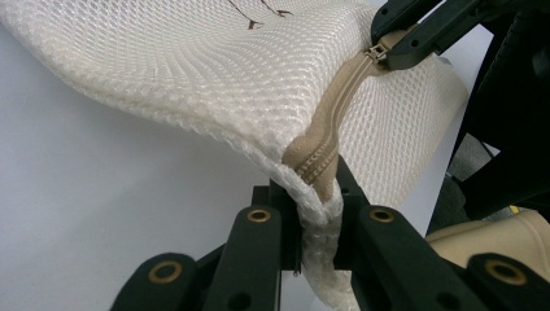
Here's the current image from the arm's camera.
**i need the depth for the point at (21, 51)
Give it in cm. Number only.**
13.4

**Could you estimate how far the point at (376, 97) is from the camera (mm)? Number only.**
133

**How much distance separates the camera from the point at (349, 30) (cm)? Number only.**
11.7

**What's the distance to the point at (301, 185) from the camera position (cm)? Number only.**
7.1

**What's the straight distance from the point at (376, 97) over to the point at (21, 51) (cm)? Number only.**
17.1

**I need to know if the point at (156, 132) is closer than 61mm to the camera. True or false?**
False.

